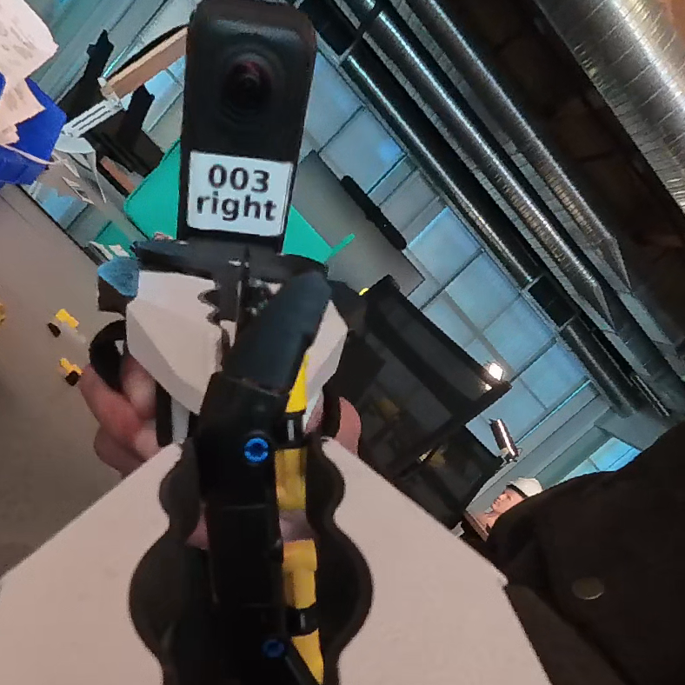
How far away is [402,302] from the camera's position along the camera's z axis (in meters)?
1.623

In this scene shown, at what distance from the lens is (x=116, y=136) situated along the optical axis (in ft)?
13.225

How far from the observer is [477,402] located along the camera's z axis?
1.429 m

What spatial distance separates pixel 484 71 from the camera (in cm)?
564.1
